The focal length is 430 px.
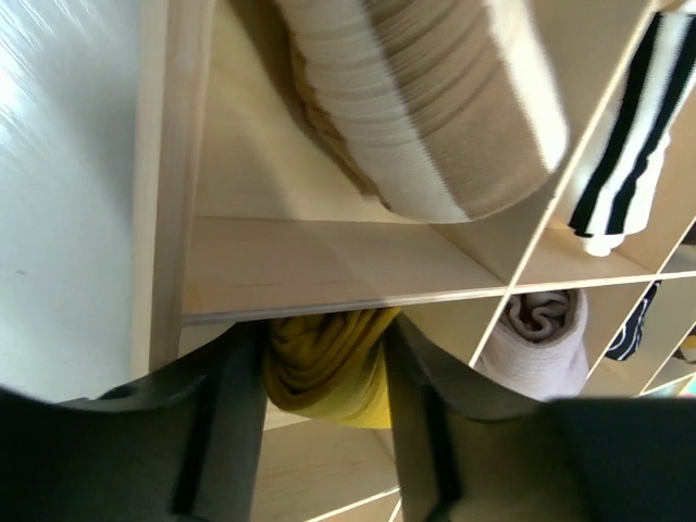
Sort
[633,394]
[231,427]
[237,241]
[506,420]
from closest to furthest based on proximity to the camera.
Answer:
[506,420] < [231,427] < [237,241] < [633,394]

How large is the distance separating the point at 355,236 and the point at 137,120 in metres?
0.07

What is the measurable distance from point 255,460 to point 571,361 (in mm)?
159

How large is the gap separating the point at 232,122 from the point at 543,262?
0.13 metres

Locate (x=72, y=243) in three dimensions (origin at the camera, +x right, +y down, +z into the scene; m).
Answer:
(-0.077, -0.006, 0.119)

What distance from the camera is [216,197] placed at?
12.9 centimetres

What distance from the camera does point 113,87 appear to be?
10.4 cm

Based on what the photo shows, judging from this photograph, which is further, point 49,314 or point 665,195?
point 665,195

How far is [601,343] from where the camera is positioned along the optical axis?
8.78 inches

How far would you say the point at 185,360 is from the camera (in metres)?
0.09

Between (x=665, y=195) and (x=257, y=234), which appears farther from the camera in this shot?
(x=665, y=195)

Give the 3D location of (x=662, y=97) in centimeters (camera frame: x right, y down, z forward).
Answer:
(10.6, -5.6, 14.0)

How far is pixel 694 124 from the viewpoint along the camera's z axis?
18.6 centimetres

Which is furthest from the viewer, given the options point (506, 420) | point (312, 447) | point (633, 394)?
point (633, 394)

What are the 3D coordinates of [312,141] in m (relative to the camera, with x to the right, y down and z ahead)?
(-0.011, -0.038, 0.134)

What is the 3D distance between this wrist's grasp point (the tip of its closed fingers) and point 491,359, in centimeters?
9.6

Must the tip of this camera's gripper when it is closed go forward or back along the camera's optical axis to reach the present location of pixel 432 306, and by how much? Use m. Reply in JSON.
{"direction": "forward", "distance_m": 0.029}

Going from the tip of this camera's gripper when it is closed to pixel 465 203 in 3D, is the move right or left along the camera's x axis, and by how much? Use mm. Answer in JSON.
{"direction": "right", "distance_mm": 38}

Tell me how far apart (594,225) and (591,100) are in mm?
71

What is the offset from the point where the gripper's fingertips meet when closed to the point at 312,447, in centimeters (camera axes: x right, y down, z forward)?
(-1.0, 6.8, 4.7)

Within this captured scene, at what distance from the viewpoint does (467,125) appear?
9.6cm

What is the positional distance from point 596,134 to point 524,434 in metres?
0.15

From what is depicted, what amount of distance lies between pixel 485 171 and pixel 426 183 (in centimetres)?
1.5

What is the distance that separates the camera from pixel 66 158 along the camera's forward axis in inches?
4.24

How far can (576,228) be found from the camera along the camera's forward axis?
7.02 inches

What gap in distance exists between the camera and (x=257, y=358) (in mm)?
121

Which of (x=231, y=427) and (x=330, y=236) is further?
(x=330, y=236)
